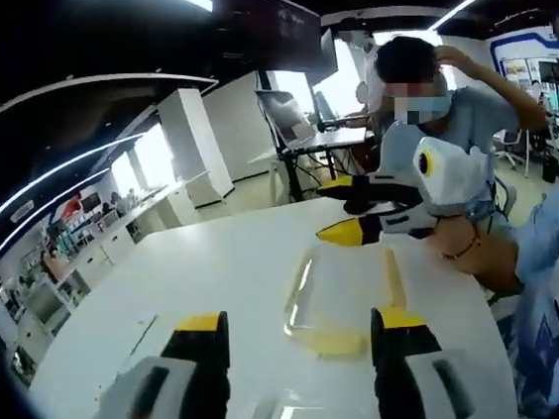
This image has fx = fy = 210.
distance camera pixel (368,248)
13.3 inches.
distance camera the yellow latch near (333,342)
8.1 inches.
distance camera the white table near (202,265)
18.9 inches.
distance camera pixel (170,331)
11.7 inches.
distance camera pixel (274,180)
91.6 inches.
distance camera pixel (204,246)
23.1 inches.
